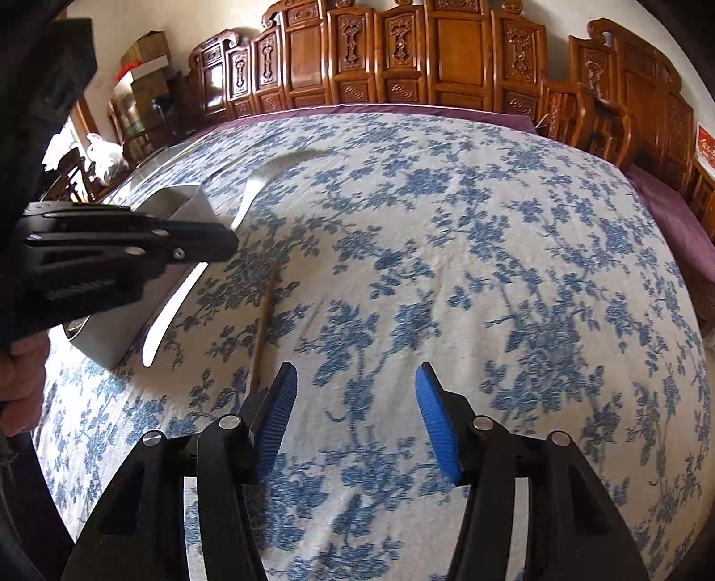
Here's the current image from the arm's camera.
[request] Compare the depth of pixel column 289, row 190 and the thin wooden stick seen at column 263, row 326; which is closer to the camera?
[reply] the thin wooden stick seen at column 263, row 326
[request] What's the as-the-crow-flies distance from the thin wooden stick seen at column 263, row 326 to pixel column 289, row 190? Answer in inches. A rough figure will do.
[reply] approximately 7 inches
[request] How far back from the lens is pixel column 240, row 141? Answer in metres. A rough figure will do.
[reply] approximately 0.49 metres
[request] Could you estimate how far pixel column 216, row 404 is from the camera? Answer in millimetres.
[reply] approximately 151 millimetres
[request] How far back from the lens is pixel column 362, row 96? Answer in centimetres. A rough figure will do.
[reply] approximately 97 centimetres
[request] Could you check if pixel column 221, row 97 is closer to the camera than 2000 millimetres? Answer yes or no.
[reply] yes
